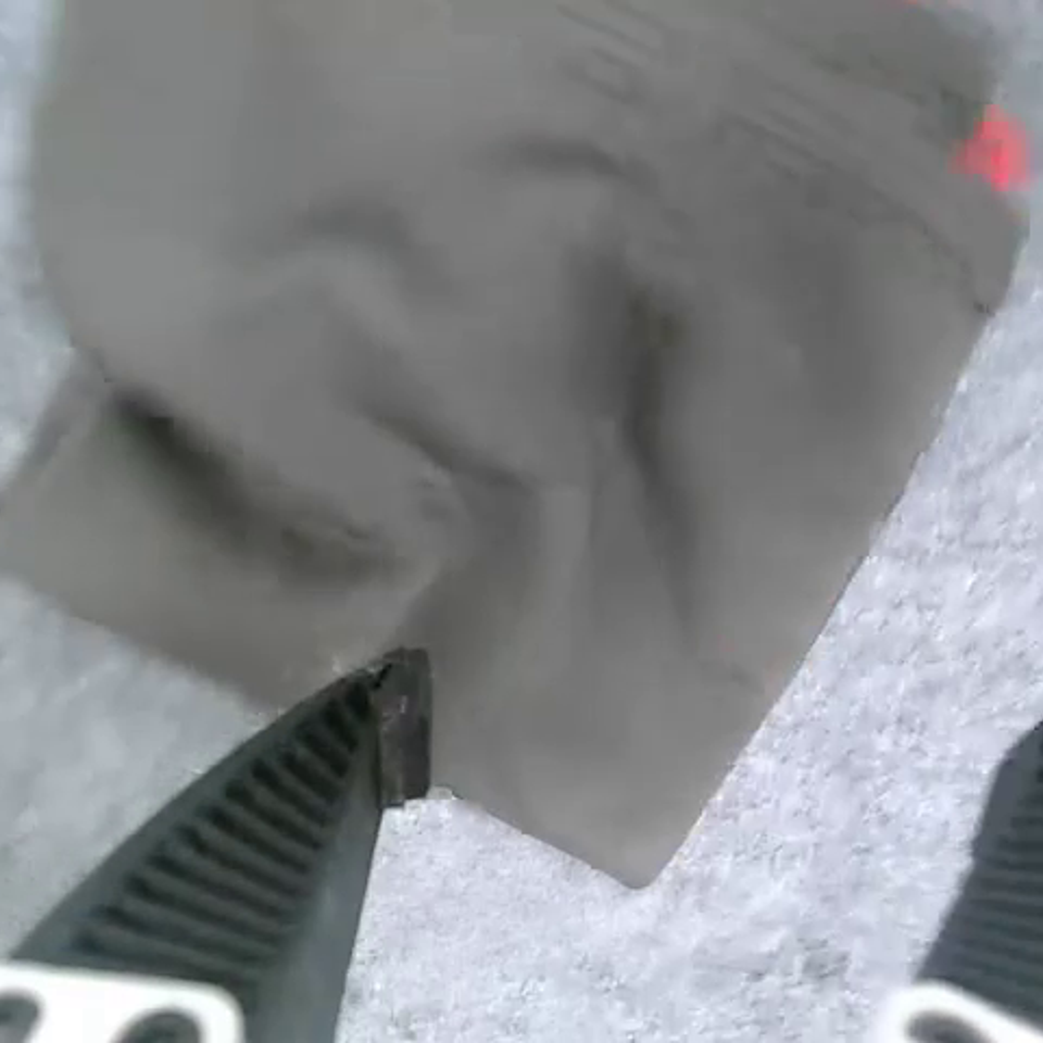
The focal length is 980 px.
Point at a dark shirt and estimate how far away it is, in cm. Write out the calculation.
Pixel: (509, 370)
Opposite edges: (43, 79), (896, 496)
Size in pixels = √((896 - 43)² + (496 - 79)²) = 949 px
Real size ≈ 19.9 cm
Distance = focal length × real size / size in pixels = 980 × 19.9 / 949 = 20.6 cm
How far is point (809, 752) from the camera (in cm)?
25.4
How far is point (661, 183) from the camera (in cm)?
20.1
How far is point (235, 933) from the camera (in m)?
0.084
